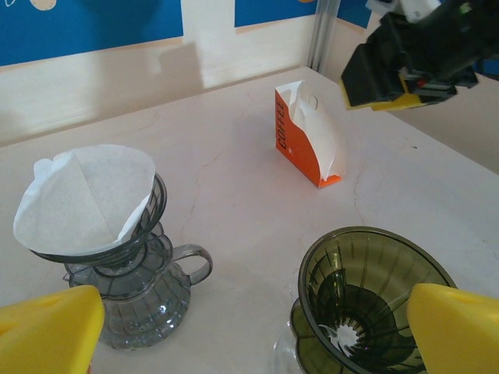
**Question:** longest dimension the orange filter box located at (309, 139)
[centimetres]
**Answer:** around 18.1 cm

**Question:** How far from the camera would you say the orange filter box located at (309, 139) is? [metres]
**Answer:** around 0.469 m

